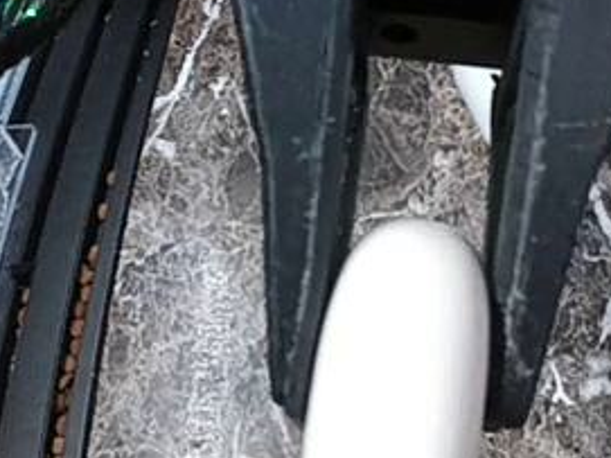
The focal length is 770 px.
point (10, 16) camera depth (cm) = 42
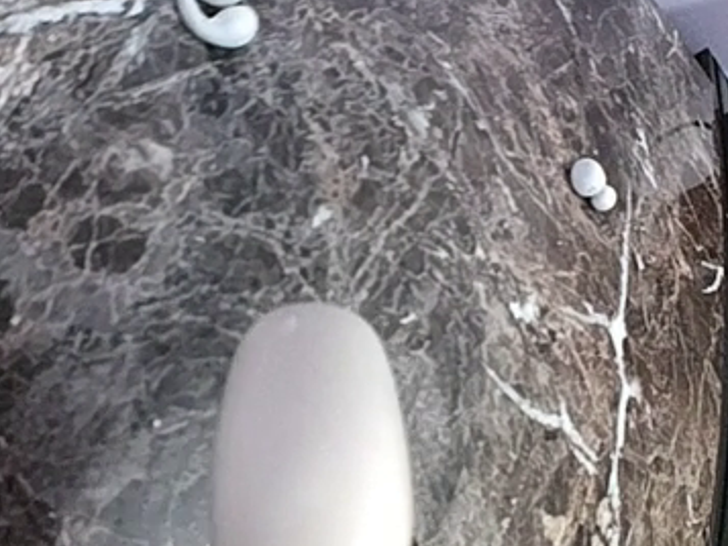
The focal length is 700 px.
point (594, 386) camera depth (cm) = 27
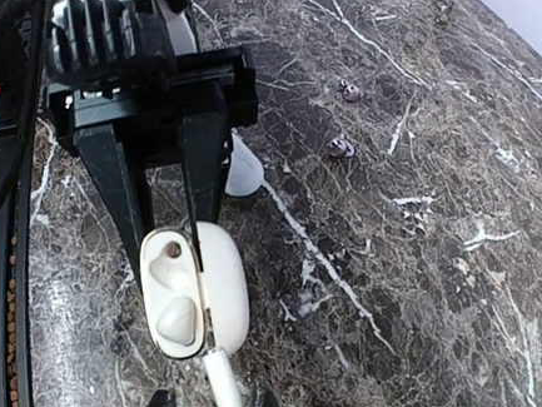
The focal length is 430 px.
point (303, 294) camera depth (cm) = 30
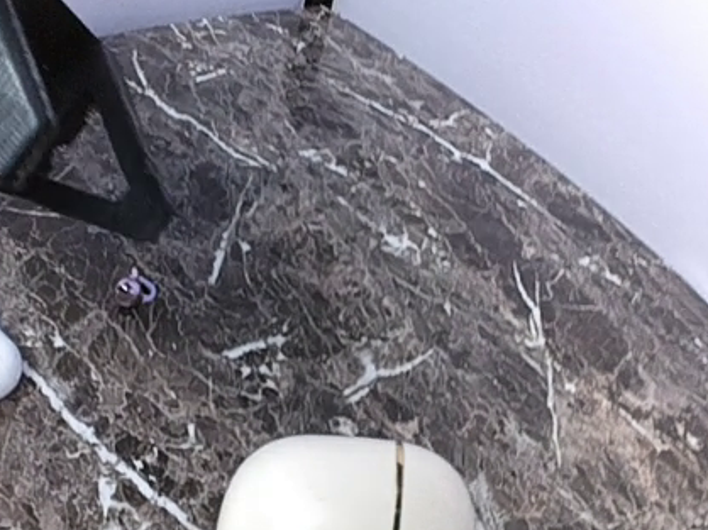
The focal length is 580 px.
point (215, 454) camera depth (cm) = 28
